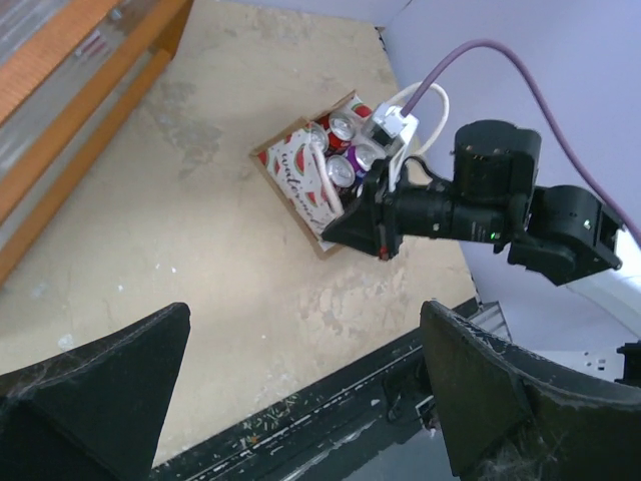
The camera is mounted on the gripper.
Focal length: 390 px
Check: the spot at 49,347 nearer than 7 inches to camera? no
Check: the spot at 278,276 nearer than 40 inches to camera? yes
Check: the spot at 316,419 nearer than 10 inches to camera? no
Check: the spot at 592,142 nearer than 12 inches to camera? no
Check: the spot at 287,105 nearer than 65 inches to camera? yes
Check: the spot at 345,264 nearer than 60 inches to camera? yes
